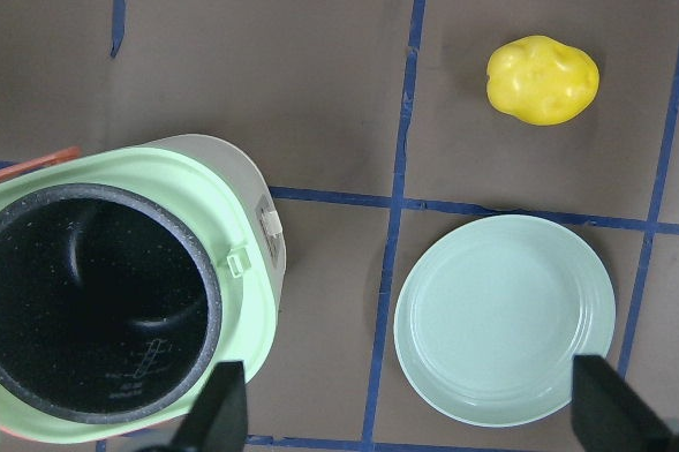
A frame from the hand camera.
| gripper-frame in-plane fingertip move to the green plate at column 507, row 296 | 0.117 m right, then 0.084 m down |
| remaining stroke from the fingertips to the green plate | 0.322 m |
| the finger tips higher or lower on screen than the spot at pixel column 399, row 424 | higher |
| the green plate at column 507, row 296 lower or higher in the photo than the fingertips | higher |
